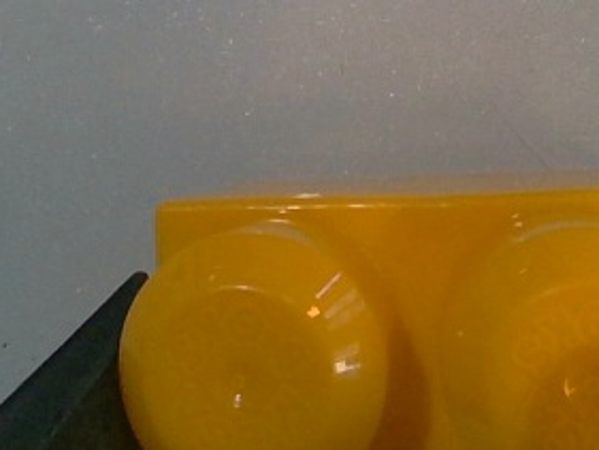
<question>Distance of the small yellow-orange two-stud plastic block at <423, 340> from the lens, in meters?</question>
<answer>0.091 m.</answer>
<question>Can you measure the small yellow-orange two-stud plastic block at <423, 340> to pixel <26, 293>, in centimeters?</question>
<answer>8.4 cm.</answer>
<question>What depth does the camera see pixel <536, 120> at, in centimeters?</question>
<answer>13.2 cm.</answer>
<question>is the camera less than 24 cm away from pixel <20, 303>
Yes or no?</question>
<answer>Yes.</answer>
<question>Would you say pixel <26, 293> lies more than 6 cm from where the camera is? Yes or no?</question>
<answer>Yes.</answer>
